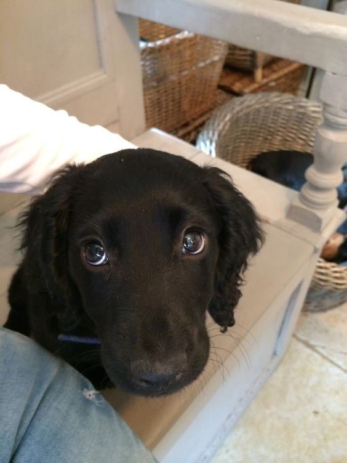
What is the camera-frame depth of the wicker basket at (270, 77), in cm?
90.3
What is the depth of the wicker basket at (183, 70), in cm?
66.9
